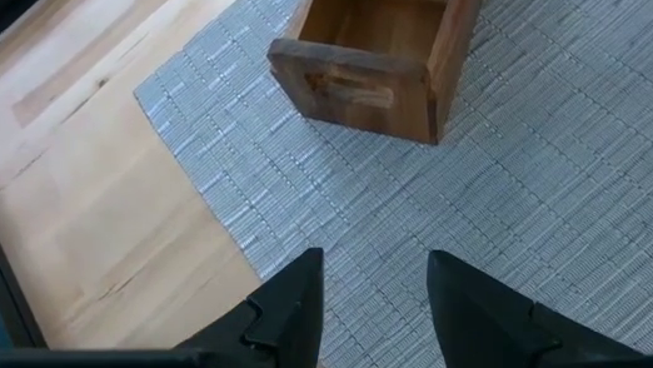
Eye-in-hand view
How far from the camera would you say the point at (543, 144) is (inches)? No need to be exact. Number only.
8
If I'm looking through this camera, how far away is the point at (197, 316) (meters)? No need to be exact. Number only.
0.22
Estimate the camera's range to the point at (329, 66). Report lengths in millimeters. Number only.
173
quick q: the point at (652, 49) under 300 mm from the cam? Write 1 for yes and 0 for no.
1
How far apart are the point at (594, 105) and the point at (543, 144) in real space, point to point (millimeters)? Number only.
32
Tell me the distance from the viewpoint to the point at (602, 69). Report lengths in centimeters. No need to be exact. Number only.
20
